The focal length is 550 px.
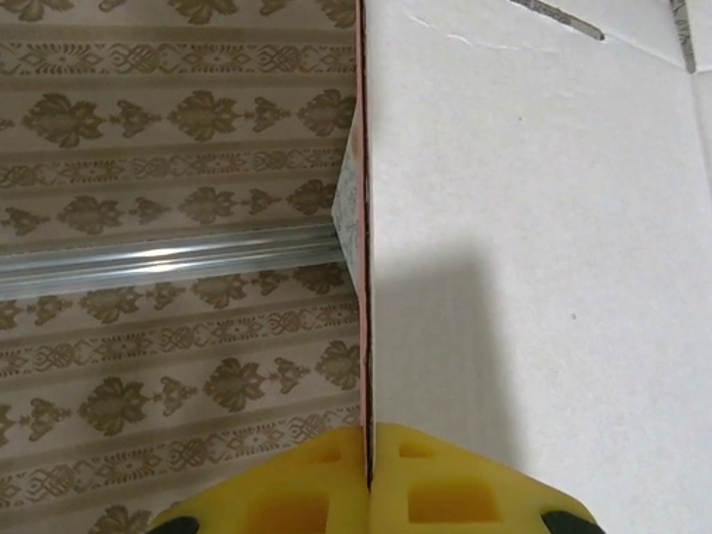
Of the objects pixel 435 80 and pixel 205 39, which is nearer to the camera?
pixel 435 80

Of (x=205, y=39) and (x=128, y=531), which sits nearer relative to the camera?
(x=205, y=39)

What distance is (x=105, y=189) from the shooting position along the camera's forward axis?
2.033 feet

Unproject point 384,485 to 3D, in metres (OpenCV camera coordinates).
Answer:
(0.004, 0.028, 0.072)

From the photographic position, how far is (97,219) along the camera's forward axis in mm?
653

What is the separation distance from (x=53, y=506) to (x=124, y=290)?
25.7 cm

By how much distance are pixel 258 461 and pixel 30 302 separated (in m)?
0.342

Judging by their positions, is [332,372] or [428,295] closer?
[428,295]

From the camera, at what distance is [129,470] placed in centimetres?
58.7

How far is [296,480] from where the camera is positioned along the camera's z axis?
7.4 centimetres

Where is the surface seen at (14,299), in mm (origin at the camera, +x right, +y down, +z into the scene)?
(-416, 39, 669)

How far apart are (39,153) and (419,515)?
60.6 centimetres

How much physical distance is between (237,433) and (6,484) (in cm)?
23.2

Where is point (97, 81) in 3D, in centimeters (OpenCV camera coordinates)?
(-24.3, -17.4, 50.8)

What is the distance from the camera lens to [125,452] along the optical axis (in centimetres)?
59.6

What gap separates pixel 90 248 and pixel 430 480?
706 mm

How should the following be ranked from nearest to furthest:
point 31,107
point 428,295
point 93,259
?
point 428,295
point 31,107
point 93,259

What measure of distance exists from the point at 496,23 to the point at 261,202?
1.932 ft

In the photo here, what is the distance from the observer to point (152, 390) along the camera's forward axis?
0.639 metres

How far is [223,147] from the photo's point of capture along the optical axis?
2.024 feet

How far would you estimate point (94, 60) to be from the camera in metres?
0.489

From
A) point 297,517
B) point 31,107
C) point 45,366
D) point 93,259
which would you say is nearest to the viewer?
point 297,517

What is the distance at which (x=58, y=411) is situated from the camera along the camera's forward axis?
0.606 metres
